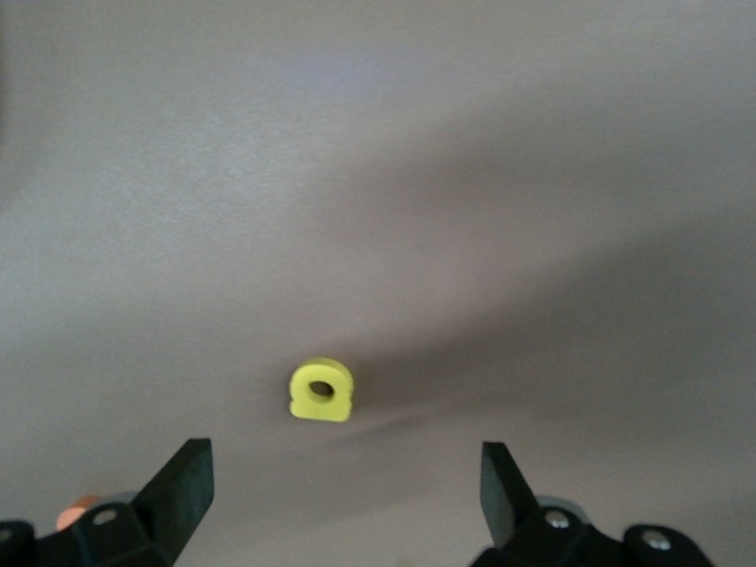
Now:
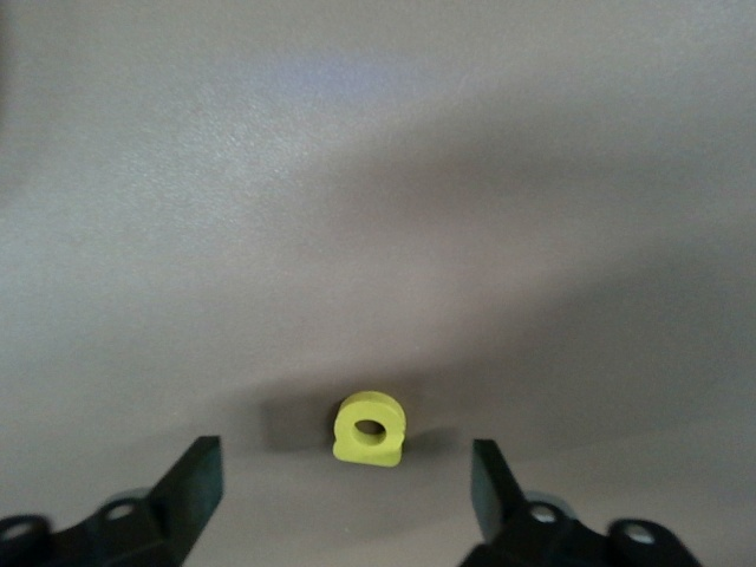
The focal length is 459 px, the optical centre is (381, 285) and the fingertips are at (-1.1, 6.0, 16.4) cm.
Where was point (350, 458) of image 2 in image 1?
[305, 415]
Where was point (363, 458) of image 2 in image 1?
[316, 415]
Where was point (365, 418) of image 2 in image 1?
[316, 380]
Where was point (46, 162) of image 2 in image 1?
[41, 170]
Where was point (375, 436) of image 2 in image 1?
[326, 396]
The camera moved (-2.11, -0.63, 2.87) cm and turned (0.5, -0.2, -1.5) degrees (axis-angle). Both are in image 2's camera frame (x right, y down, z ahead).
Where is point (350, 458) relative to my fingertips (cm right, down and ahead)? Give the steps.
Same point in image 1: (305, 415)
Lens distortion: small
Corrected for the turn = (305, 415) rotated by (-0.5, 0.2, 1.5) degrees = (303, 417)
Disparity in x = 303 - 350 = -47 px
Pixels from centre = 303 - 381 = -78 px
Depth = (focal length · move right - pixels from centre · move ahead) / disparity = (459 · (-2.11) - (-78) · 2.87) / (-47) = (-968.49 - (-223.86)) / (-47) = -744.63 / (-47) = 15.8 cm
Right of the camera = (x - centre x) · depth / focal length = (350 - 381) · 15.8 / 459 = -1.1 cm
Down from the camera = (y - centre y) · depth / focal length = (458 - 285) · 15.8 / 459 = 6.0 cm
From the fingertips = (right, down, depth) - fingertips = (-1.1, 6.0, 15.8) - (-1.1, 6.0, 16.4) = (0.0, 0.0, -0.6) cm
Between the fingers? yes
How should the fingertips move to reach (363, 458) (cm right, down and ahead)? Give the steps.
Same point in image 1: (316, 415)
Lens distortion: small
Corrected for the turn = (316, 415) rotated by (-0.5, 0.2, 1.5) degrees = (314, 418)
Disparity in x = 314 - 363 = -49 px
Pixels from centre = 314 - 381 = -67 px
Depth = (focal length · move right - pixels from centre · move ahead) / disparity = (459 · (-2.11) - (-67) · 2.87) / (-49) = (-968.49 - (-192.29)) / (-49) = -776.2 / (-49) = 15.8 cm
Right of the camera = (x - centre x) · depth / focal length = (363 - 381) · 15.8 / 459 = -0.6 cm
Down from the camera = (y - centre y) · depth / focal length = (458 - 285) · 15.8 / 459 = 6.0 cm
From the fingertips = (right, down, depth) - fingertips = (-0.6, 6.0, 15.8) - (-1.1, 6.0, 16.4) = (0.5, 0.0, -0.6) cm
Between the fingers? yes
